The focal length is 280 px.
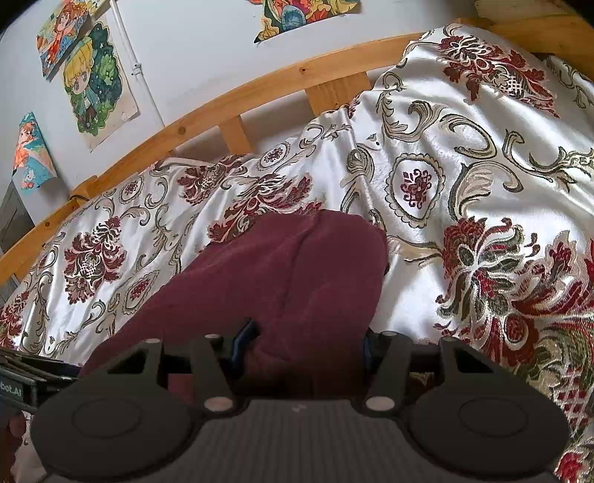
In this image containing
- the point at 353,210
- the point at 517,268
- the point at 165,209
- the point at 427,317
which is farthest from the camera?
the point at 165,209

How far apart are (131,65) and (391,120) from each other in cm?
66.0

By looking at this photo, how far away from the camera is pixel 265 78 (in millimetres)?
428

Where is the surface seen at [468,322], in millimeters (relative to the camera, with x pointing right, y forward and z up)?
(90, 125, -34)

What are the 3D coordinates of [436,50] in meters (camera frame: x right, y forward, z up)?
(0.165, 0.234, 0.254)

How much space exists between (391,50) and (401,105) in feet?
0.747

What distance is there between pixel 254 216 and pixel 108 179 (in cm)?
58.2

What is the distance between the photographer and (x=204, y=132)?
0.523 m

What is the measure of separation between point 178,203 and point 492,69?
0.551 m

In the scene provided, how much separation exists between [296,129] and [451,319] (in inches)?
18.74

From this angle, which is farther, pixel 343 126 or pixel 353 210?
pixel 343 126

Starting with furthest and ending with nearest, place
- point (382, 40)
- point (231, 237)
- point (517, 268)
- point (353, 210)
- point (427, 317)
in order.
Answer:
point (382, 40), point (231, 237), point (353, 210), point (427, 317), point (517, 268)

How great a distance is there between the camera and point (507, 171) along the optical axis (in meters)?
0.154

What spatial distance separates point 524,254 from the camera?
10.8cm

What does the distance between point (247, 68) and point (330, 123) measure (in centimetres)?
27.0

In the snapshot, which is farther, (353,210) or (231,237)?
(231,237)

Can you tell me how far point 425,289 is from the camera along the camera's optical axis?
16.0cm

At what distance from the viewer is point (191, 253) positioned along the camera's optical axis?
0.333 m

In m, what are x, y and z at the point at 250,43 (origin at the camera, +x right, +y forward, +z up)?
(-0.106, 0.441, 0.451)

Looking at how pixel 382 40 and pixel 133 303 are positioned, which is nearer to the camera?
pixel 133 303

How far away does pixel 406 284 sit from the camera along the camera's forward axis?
16.8 centimetres

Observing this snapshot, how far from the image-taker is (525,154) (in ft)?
0.494

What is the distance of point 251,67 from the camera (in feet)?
1.552
